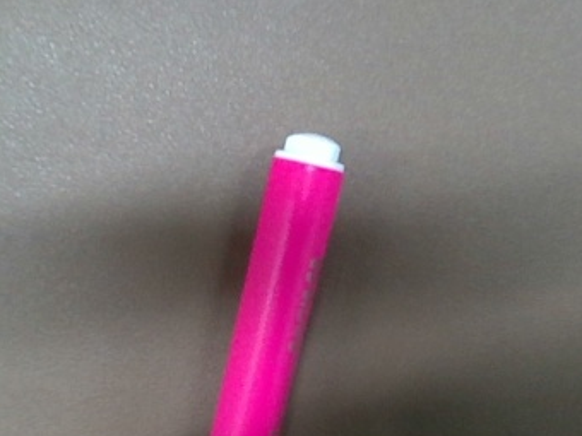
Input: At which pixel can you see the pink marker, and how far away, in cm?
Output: 269,353, 13.3cm
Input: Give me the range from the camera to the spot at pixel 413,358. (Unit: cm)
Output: 15.2
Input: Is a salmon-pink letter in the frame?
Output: No.
